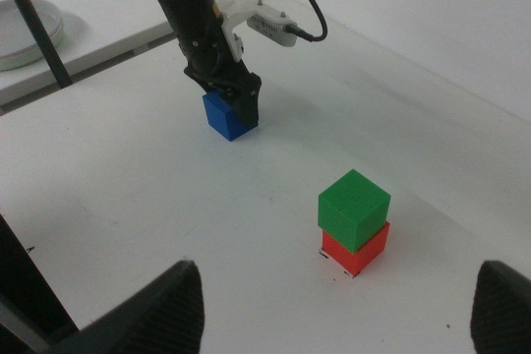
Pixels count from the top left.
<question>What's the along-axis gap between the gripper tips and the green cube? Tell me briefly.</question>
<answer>11.2 inches more.</answer>
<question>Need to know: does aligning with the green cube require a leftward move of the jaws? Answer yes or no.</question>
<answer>no</answer>
